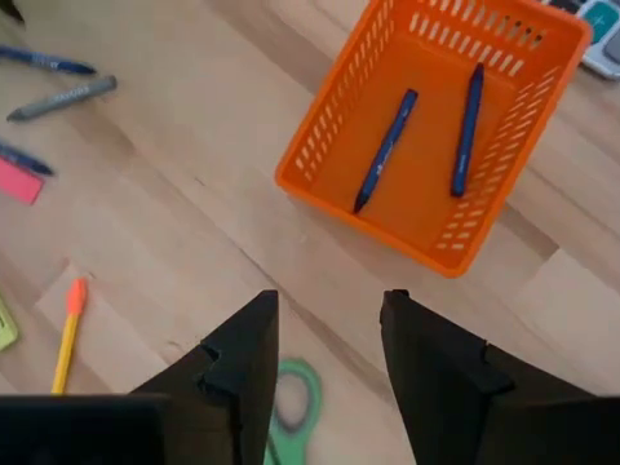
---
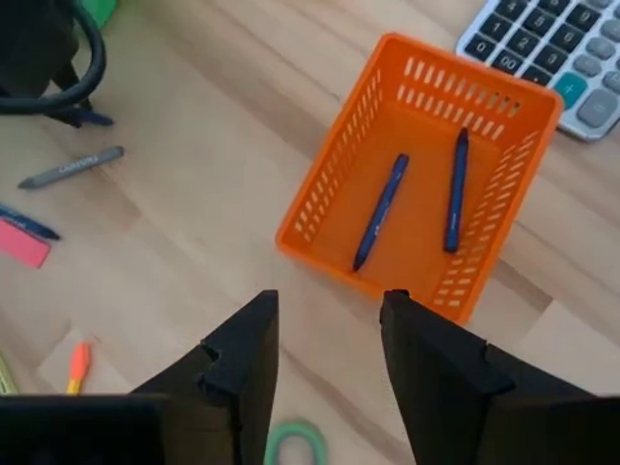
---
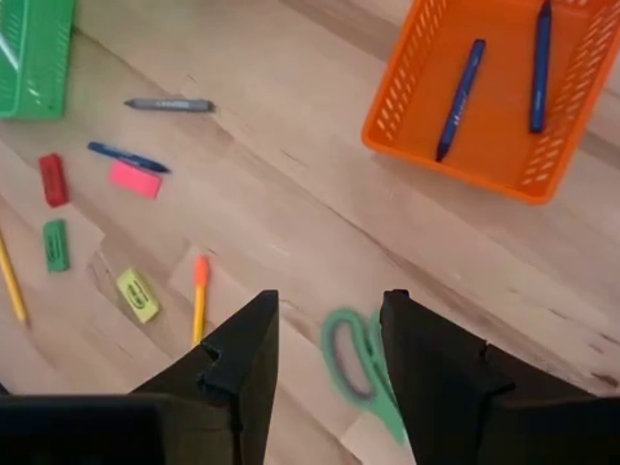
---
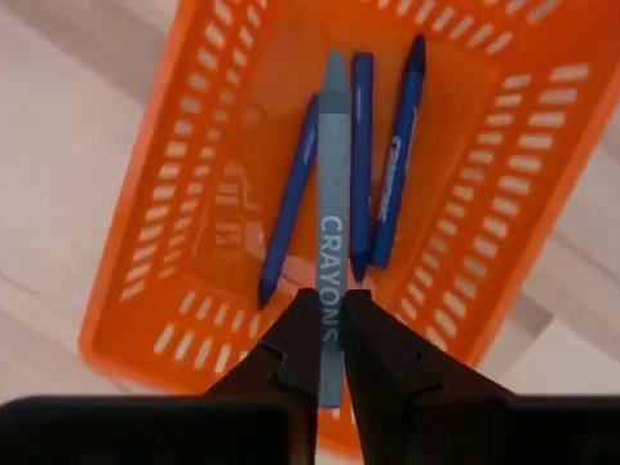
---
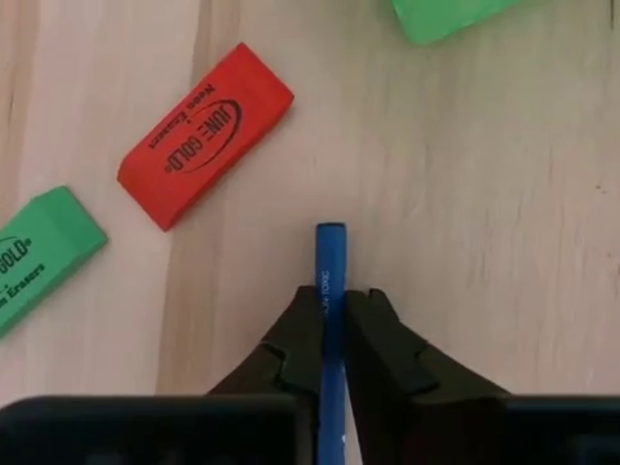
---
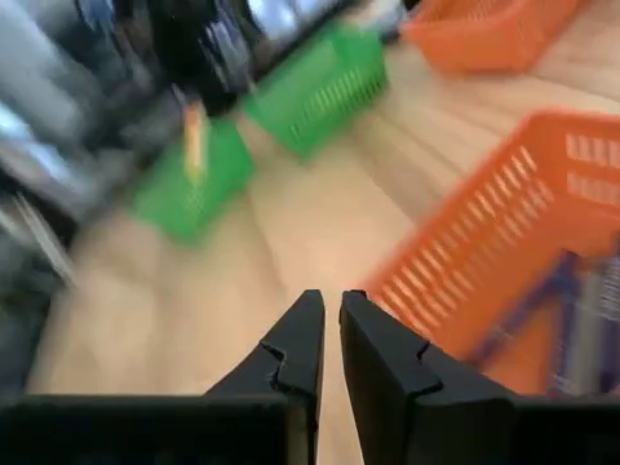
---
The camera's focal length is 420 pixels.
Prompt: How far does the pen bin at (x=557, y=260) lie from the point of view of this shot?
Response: roughly 8.8in

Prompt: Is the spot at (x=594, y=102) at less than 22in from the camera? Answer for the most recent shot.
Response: yep

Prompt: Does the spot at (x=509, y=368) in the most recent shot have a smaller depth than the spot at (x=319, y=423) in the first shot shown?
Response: yep

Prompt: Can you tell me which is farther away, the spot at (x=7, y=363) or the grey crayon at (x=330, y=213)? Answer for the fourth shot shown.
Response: the spot at (x=7, y=363)

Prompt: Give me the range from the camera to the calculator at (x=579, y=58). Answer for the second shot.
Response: roughly 11.3in

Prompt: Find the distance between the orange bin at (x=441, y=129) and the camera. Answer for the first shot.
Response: roughly 11.0in

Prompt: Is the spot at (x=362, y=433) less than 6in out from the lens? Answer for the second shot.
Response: nope

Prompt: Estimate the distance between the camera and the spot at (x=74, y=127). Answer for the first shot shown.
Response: roughly 11.9in

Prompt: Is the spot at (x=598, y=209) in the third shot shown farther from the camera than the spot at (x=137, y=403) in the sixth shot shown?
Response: yep

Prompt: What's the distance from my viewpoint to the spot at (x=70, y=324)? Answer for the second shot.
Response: roughly 11.7in

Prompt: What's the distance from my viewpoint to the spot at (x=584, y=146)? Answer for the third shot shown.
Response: roughly 11.0in

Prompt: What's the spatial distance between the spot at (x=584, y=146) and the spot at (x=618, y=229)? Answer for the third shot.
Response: roughly 2.3in

